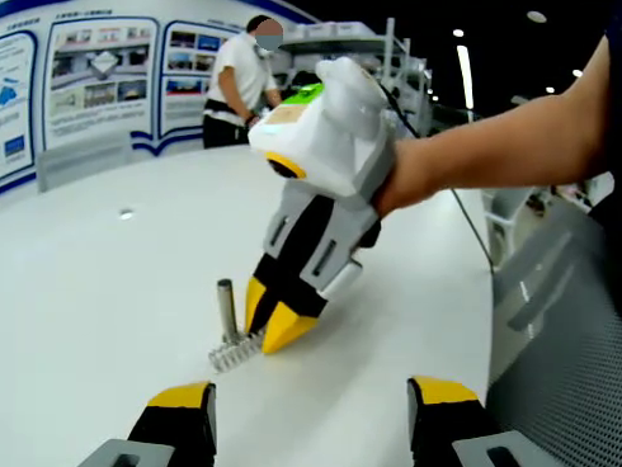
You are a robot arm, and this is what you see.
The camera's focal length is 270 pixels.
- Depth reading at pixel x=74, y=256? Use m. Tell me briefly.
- Looks like 0.276 meters.
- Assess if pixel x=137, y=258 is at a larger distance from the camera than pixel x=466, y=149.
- Yep.
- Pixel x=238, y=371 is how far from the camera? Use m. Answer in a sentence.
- It's 0.175 meters away.
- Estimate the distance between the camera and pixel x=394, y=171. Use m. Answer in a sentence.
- It's about 0.181 meters away.
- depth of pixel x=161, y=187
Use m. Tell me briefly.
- Around 0.588 meters.
